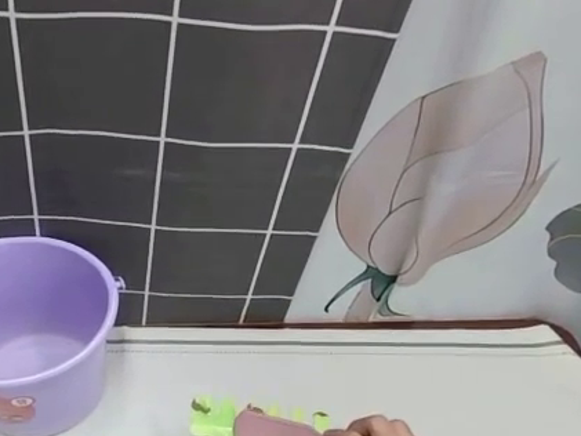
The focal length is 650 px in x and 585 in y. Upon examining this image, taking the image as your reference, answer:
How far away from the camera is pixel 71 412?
650 millimetres

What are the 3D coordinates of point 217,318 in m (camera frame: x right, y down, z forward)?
(-0.091, 0.141, 0.810)

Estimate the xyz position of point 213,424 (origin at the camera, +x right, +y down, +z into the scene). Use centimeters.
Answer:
(-7.7, 23.4, 64.4)

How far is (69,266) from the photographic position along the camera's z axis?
0.627 metres

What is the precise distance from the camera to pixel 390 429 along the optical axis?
583mm

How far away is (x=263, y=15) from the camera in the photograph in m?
0.530

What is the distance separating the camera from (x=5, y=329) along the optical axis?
59.5 centimetres

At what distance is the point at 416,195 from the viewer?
2.307 ft

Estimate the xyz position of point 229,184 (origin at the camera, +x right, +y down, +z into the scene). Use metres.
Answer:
(-0.061, -0.037, 0.655)

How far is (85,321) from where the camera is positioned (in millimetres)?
615

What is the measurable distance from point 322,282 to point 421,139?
0.750 feet

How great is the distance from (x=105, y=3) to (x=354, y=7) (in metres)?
0.194

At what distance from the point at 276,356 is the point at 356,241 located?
19.7 centimetres

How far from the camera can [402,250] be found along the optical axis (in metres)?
0.775

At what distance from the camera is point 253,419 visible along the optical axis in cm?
61.3
